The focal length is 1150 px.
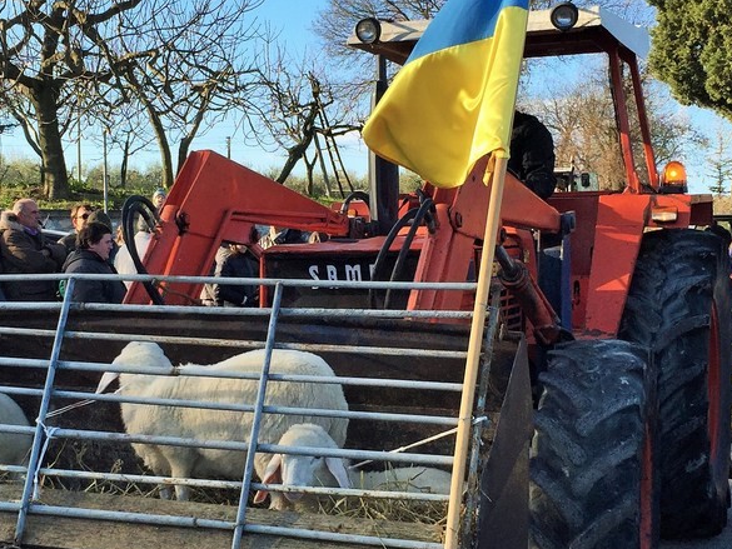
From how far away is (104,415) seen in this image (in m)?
4.36

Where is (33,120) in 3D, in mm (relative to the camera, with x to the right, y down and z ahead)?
(-6632, -3069, 22631)

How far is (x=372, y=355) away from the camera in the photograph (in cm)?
411

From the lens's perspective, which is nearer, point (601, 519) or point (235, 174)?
point (601, 519)

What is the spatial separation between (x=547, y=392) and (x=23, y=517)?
5.89ft

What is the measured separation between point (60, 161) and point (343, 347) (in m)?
21.6

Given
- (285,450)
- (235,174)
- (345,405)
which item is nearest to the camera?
(285,450)

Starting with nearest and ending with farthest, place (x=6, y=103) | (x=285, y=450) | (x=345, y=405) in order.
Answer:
(x=285, y=450), (x=345, y=405), (x=6, y=103)

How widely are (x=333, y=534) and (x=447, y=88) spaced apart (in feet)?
4.62

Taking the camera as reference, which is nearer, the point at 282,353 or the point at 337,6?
the point at 282,353

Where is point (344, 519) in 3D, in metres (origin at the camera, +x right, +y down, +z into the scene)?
(-0.06, 0.73, 3.44)

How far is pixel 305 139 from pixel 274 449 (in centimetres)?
2777

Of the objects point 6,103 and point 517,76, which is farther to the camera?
point 6,103

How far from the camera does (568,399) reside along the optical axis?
3.97 metres

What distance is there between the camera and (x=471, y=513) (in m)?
3.32

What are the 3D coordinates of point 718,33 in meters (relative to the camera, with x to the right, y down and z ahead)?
(7.91, -5.43, 26.57)

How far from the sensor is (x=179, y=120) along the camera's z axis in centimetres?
2149

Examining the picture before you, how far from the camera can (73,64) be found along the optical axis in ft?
65.7

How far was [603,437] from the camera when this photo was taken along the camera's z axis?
12.8ft

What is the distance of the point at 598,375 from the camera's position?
4042 mm

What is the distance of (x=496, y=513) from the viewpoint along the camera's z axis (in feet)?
11.2

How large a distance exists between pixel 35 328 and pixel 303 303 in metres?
1.38

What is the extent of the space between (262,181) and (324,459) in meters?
2.27
